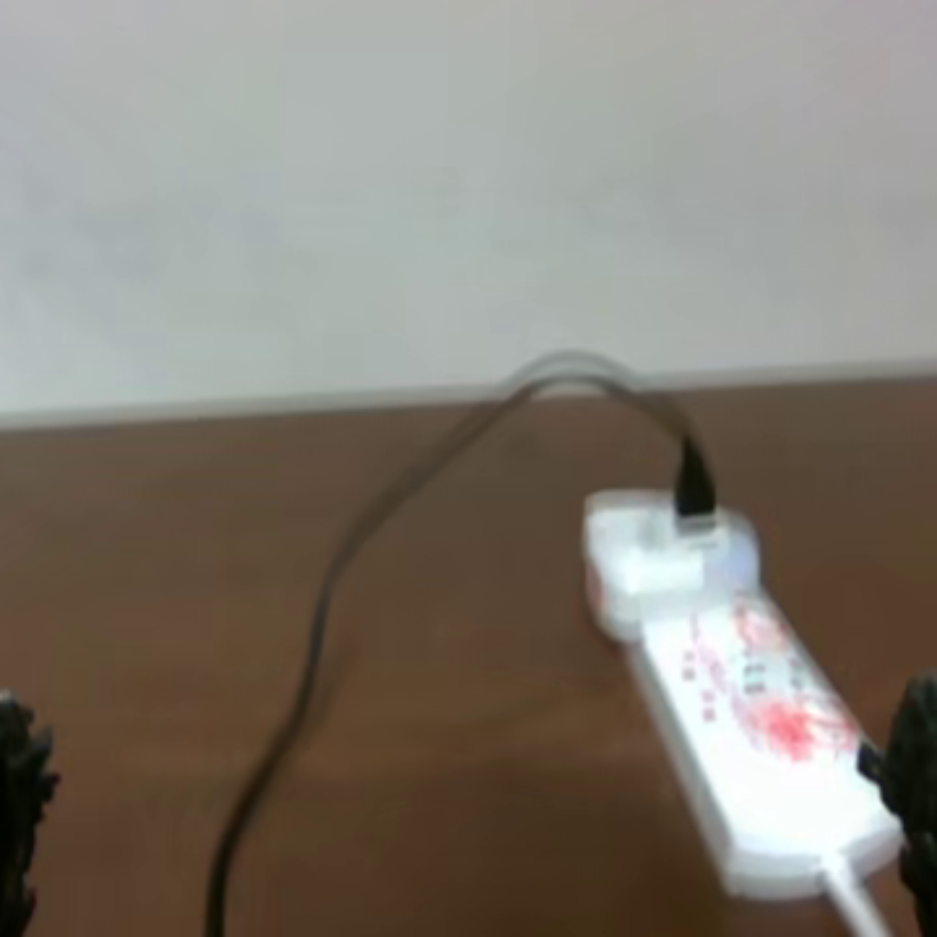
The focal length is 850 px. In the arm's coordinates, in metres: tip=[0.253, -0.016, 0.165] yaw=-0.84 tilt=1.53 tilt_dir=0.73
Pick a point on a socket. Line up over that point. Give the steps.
Socket: at (756, 722)
Where the gripper would land: below the image
Gap right in the image ≈ 0.110 m
Gap up in the image ≈ 0.163 m
Image right, in the arm's axes = (cos(yaw), sin(yaw)) = (cos(-0.84), sin(-0.84)) = (0.667, -0.745)
Image up, in the arm's axes = (-sin(yaw), cos(yaw)) = (0.745, 0.667)
Move = gap right * image right + gap up * image up = 0.110 * (0.667, -0.745) + 0.163 * (0.745, 0.667) = (0.195, 0.027) m
New position = tip + move = (0.253, -0.016) + (0.195, 0.027) = (0.448, 0.011) m
Distance to move = sqrt(0.195^2 + 0.027^2) = 0.197 m
Already lined up (within 0.02 m)? 0.197 >= 0.02, so no
